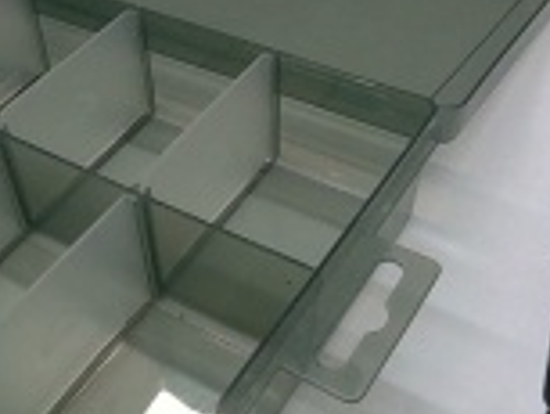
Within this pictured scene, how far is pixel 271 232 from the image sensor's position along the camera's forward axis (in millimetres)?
229

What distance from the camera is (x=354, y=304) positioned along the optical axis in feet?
0.58

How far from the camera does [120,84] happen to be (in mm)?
245

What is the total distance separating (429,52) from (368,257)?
0.13 m

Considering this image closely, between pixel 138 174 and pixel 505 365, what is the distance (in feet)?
0.40

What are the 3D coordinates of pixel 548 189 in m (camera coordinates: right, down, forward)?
(0.080, -0.005, 0.244)

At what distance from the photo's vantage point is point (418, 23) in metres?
0.30

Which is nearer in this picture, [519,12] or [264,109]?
[264,109]

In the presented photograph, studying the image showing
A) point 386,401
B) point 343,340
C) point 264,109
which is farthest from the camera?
point 264,109

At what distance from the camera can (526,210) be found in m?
0.24

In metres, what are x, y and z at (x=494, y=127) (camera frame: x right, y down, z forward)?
(0.070, -0.025, 0.263)

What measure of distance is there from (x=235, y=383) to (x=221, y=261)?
4.3 centimetres

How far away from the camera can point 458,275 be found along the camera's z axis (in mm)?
221

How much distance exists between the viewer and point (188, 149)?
7.90 inches

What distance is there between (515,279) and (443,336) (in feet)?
0.10

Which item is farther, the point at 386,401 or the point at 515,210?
the point at 515,210

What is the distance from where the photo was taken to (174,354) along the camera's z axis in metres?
0.20

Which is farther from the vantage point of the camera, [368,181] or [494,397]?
[368,181]

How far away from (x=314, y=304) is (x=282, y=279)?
0.01 metres

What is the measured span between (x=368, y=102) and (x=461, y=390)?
78 mm

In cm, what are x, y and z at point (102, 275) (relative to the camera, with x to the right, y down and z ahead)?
(-4.1, 1.6, 18.2)

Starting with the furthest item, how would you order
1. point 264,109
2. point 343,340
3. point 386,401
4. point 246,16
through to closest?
point 246,16
point 264,109
point 386,401
point 343,340

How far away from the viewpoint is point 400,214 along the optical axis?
0.21 m
